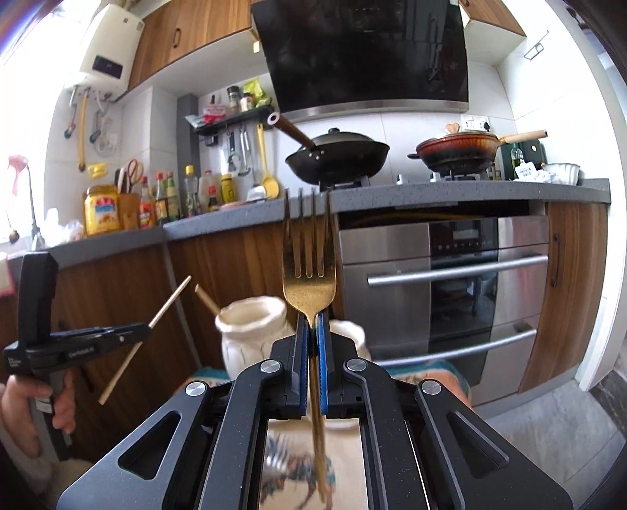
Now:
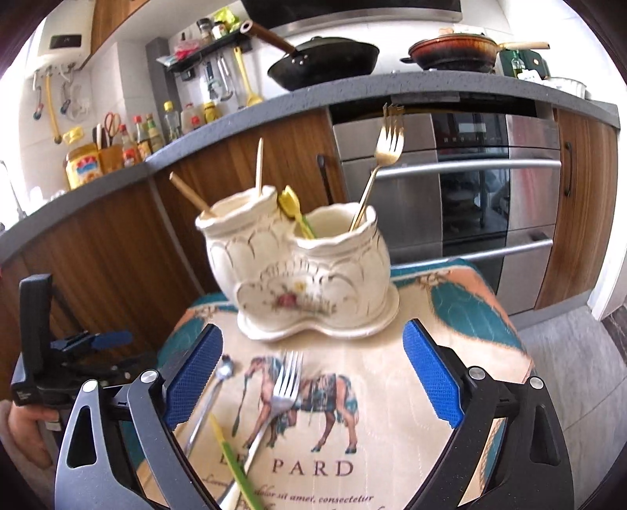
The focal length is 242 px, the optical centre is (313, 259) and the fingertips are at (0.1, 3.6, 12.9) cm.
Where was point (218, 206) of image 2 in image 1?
[234, 307]
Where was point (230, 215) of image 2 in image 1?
[247, 327]
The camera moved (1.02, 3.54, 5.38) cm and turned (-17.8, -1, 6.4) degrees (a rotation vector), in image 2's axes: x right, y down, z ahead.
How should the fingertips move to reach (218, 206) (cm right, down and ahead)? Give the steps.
Same point in image 1: (234, 307)
Lens distortion: too large to triangulate
Depth by eye ≈ 24.0 cm
Right of the camera ≈ -10.2 cm
Down from the camera ≈ -5.7 cm
From the fingertips = (right, down, depth) − fingertips = (-10.2, -5.7, 24.0) − (0.1, 3.6, 12.9) = (-10.3, -9.3, 11.1) cm
Would the fingertips close on that exact spot? no
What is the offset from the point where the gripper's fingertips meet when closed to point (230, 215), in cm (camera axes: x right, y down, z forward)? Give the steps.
Same point in image 1: (247, 327)
Lens distortion: too large to triangulate
Depth by eye ≈ 18.1 cm
Right of the camera ≈ -6.6 cm
Down from the camera ≈ -3.5 cm
From the fingertips = (right, down, depth) − fingertips = (-6.6, -3.5, 18.1) − (0.1, 3.6, 12.9) = (-6.7, -7.1, 5.2) cm
Would the fingertips close on that exact spot? no
